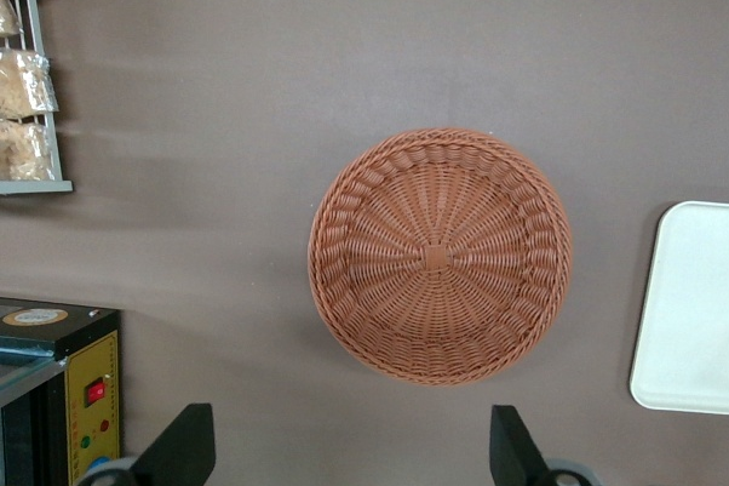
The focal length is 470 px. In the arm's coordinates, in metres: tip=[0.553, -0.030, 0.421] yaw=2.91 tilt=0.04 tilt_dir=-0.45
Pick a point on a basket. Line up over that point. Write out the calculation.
Basket: pixel (437, 255)
Going straight down, the gripper lands at: (392, 251)
Offset right in the image ~ 0.055 m
Offset up in the image ~ -0.006 m
Image right, in the arm's axes = (cos(yaw), sin(yaw)) = (cos(2.91), sin(2.91)) = (-0.973, 0.230)
Image up, in the arm's axes = (-sin(yaw), cos(yaw)) = (-0.230, -0.973)
Move = offset right * image right + offset up * image up = 0.055 * (-0.973, 0.230) + (-0.006) * (-0.230, -0.973) = (-0.052, 0.018) m
Target = tip + move = (0.553, -0.030) + (-0.052, 0.018) = (0.501, -0.012) m
Distance to move = sqrt((-0.052)**2 + 0.018**2) = 0.055 m
Already lined up (within 0.02 m)? 0.055 >= 0.02, so no
